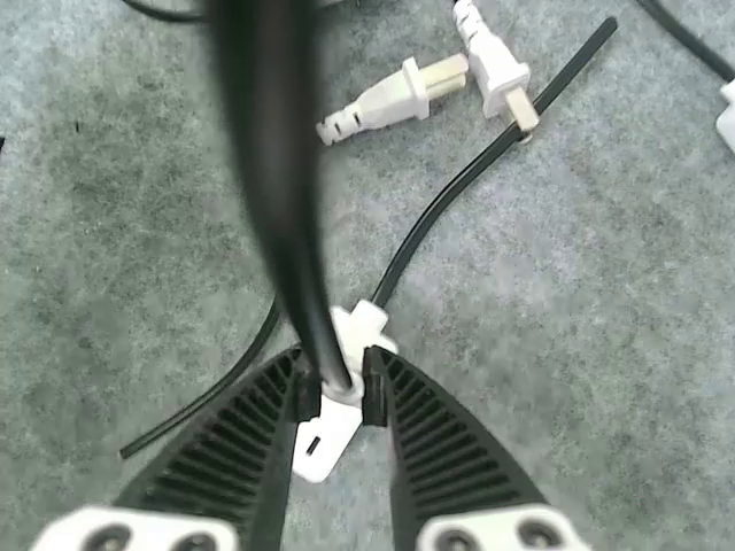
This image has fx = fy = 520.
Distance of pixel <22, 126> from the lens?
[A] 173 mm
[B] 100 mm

[A] 173 mm

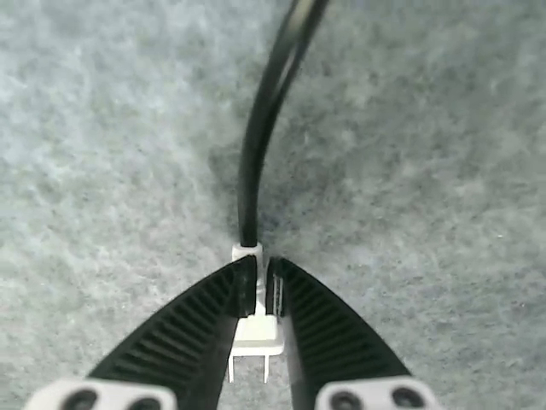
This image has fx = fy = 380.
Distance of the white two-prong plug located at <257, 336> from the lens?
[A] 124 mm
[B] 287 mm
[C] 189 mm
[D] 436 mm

[A] 124 mm

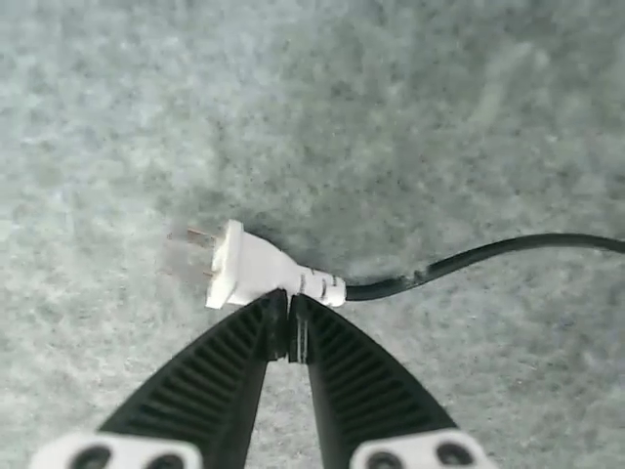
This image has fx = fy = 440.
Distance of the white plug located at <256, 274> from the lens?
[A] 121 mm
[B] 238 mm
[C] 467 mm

[A] 121 mm

